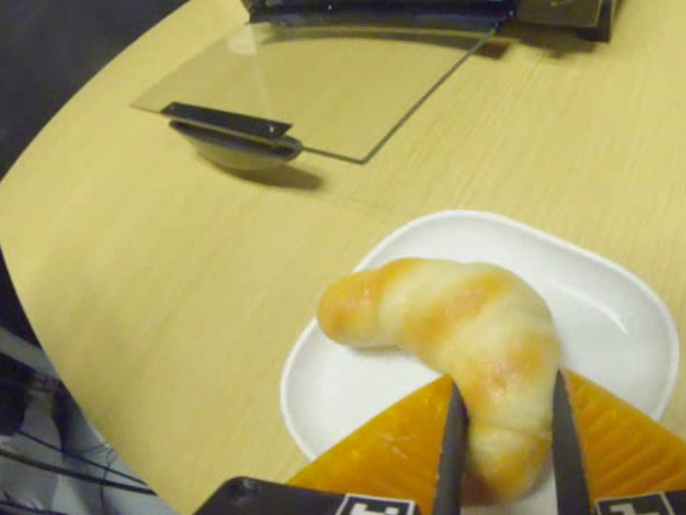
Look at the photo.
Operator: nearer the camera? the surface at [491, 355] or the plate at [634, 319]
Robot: The surface at [491, 355] is closer to the camera.
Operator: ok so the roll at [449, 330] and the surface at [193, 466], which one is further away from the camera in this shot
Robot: It would be the surface at [193, 466].
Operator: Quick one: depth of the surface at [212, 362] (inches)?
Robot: Close to 9.1 inches.
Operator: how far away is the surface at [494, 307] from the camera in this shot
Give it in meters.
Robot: The camera is 0.137 meters from the surface at [494, 307].
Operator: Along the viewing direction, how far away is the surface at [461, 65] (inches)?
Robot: That's 11.1 inches.
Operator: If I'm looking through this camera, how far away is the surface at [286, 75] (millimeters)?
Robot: I'd say 362 millimeters.
